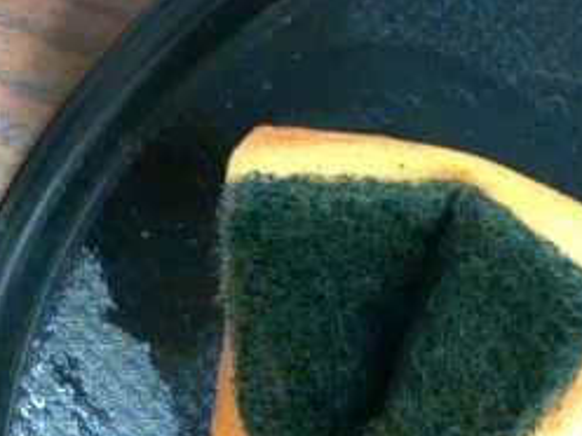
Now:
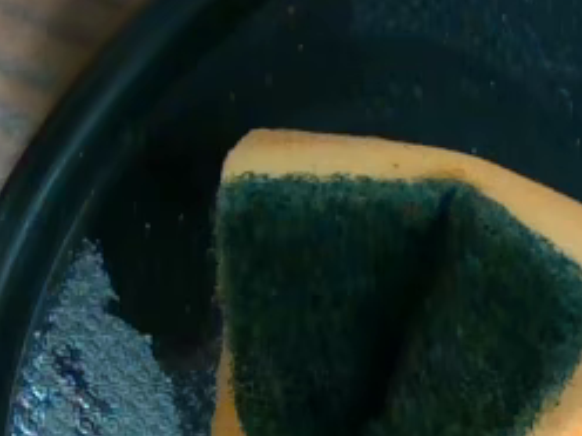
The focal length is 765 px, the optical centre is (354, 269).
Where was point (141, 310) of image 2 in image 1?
[140, 319]
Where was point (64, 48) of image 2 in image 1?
[62, 57]
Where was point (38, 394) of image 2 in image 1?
[37, 404]
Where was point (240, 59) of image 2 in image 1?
[238, 69]
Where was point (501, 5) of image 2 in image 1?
[496, 14]
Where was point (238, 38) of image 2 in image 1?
[235, 48]
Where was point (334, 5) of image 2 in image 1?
[331, 15]
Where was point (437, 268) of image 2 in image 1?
moved
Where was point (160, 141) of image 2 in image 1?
[158, 151]
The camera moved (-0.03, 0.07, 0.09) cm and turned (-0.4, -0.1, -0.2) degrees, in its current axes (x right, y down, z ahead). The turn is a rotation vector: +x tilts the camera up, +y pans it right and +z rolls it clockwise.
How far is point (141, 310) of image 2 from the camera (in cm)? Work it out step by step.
Match in image 1: (140, 319)
Lens distortion: small
With the camera's turn undone = (140, 319) rotated by (0.4, 0.1, 0.2) degrees = (141, 313)
Disparity in y = 313 - 310 = 3 px, too small to triangulate
Depth by eye ≈ 18.7 cm
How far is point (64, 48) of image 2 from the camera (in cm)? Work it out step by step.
Match in image 1: (62, 57)
Lens distortion: small
With the camera's turn undone = (62, 57) rotated by (0.4, 0.1, 0.2) degrees = (64, 50)
Disparity in y = 50 - 48 = 2 px, too small to triangulate
Depth by eye ≈ 17.7 cm
